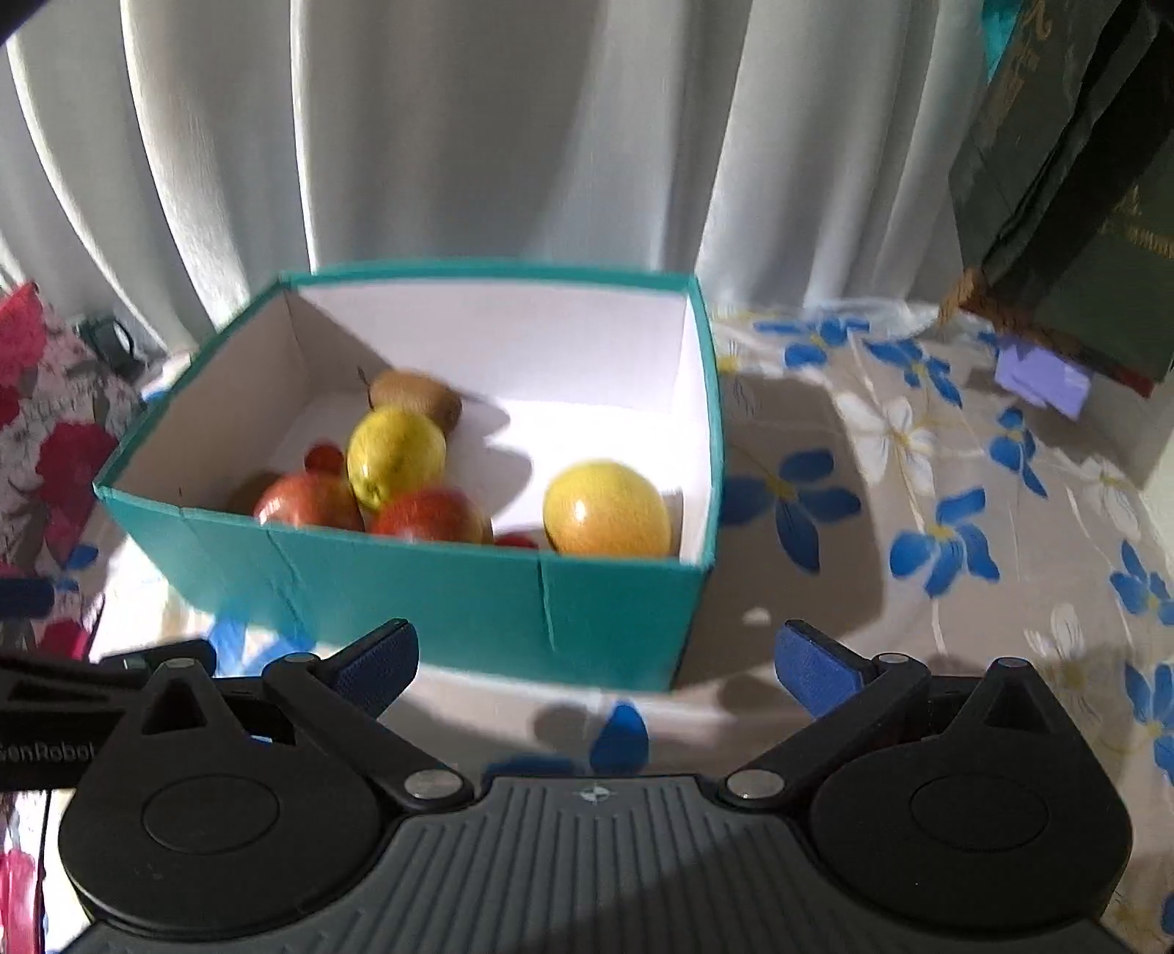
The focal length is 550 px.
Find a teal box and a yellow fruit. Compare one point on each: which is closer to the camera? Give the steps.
Teal box: pixel (569, 365), depth ≈ 35.6 cm
Yellow fruit: pixel (601, 508), depth ≈ 25.6 cm
Depths: 25.6 < 35.6
Answer: yellow fruit
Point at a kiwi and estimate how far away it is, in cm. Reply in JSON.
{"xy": [417, 392], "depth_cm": 33.5}
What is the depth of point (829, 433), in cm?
37.0
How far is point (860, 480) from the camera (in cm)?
34.1
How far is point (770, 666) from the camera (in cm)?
25.6
